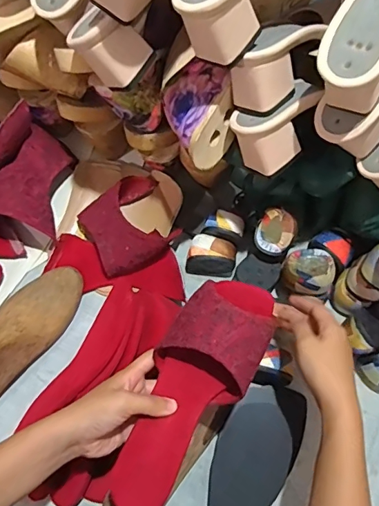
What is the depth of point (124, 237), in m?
0.572
